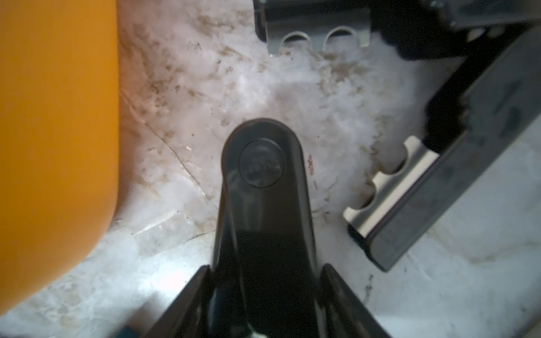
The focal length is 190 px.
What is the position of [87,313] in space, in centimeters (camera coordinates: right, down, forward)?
(-10.0, 7.6, 10.5)

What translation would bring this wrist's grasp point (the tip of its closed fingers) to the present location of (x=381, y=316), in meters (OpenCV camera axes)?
(0.058, 0.020, 0.001)

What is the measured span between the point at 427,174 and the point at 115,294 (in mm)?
160

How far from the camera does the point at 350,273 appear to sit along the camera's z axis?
0.315 feet

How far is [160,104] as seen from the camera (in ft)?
0.32

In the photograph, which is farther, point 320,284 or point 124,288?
point 124,288

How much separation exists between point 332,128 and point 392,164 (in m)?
0.03

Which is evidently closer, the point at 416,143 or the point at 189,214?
the point at 416,143

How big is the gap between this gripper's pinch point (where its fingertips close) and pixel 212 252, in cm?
3.1

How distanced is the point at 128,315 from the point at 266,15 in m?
0.15

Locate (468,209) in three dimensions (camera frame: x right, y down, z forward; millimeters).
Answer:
(98, 19, 91)

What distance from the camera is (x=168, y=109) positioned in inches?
3.79

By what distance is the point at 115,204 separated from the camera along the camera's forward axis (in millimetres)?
89

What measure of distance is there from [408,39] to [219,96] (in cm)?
9.1

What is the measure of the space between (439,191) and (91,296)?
0.579ft

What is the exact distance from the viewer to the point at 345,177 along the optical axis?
0.307 ft

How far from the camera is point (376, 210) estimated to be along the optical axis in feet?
0.26

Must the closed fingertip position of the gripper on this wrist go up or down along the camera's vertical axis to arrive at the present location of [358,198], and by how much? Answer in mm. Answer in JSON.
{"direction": "up", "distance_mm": 37}

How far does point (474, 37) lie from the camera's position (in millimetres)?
76

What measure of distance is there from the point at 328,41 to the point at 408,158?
0.06 meters

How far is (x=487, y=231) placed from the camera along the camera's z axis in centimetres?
9.1

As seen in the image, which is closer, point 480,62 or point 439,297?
point 480,62

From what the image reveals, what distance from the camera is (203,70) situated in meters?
0.09

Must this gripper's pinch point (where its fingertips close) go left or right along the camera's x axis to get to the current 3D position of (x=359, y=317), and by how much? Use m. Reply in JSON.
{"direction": "right", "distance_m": 0.028}

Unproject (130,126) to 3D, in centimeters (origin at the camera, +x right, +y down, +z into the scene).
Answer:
(-7.1, -2.0, 9.8)
